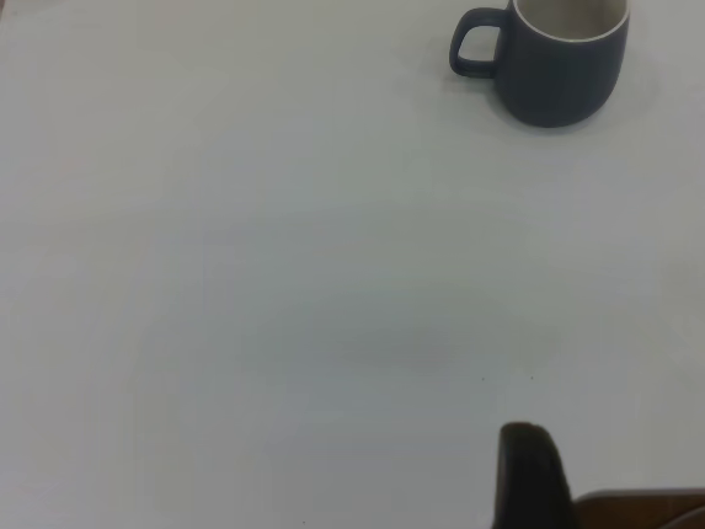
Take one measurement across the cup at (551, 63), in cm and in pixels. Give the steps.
Real size ≈ 12.3 cm
Edges: (450, 63), (620, 63)
Size in the image = 620 − 450 = 170 px
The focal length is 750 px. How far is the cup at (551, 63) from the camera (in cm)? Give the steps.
Distance = focal length × real size / size in the image = 750 × 12.3 / 170 = 54.3 cm
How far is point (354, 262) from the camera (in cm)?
52.1
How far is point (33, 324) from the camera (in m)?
0.506
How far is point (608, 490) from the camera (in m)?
0.450
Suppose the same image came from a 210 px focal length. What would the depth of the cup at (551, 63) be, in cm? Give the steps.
Distance = focal length × real size / size in the image = 210 × 12.3 / 170 = 15.2 cm
